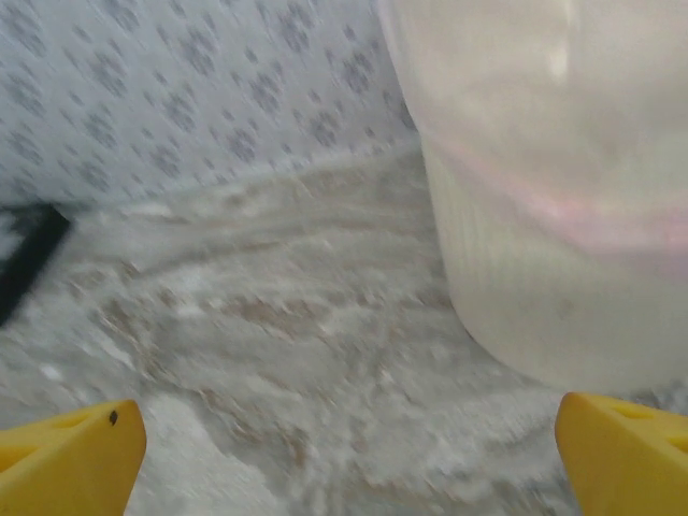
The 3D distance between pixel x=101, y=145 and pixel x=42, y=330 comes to 25.4 cm.
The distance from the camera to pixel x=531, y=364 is 31.4 cm.
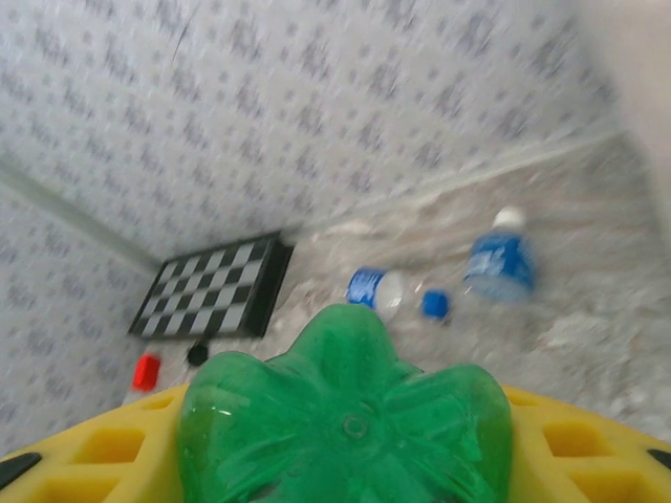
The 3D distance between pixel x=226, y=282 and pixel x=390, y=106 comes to 38.8 cm.
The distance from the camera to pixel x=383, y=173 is 62.1 cm.
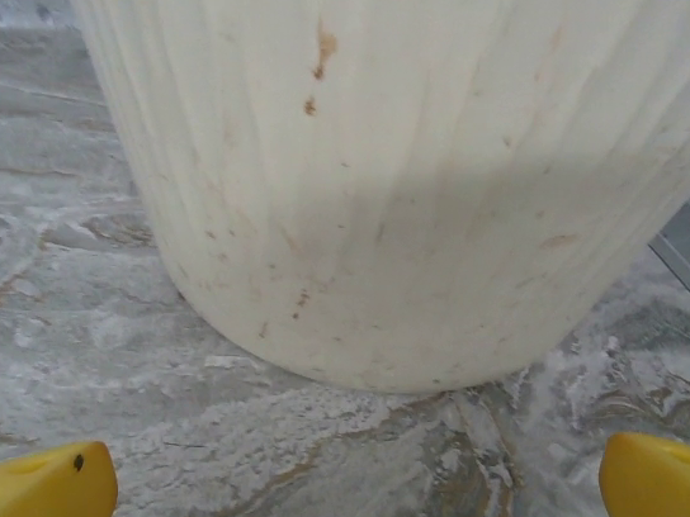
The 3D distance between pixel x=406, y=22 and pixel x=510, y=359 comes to 13.0 cm.
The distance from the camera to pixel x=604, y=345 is 21.1 cm.
